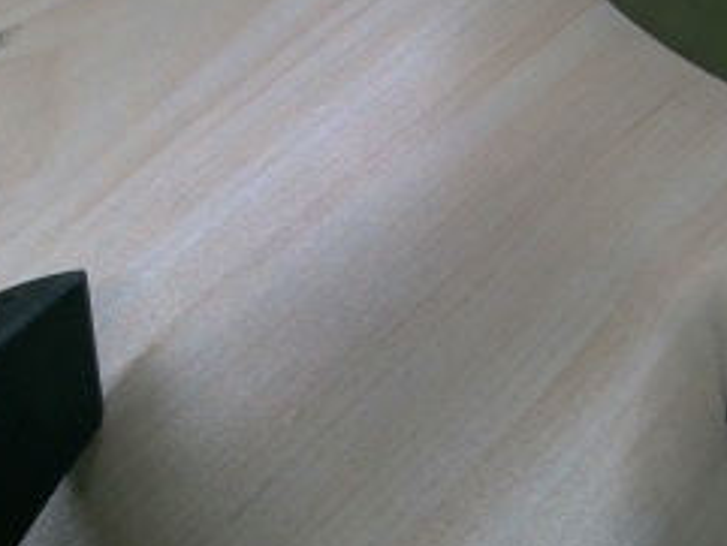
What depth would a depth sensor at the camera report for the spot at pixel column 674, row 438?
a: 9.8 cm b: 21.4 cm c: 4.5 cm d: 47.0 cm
a
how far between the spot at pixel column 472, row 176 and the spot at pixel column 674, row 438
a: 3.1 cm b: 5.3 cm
b
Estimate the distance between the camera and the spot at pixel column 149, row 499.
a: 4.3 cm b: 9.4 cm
b
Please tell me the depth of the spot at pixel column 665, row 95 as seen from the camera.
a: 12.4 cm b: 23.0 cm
a
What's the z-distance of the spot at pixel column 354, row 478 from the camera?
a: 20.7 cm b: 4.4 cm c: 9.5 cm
c
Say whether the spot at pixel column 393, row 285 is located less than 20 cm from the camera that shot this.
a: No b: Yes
b
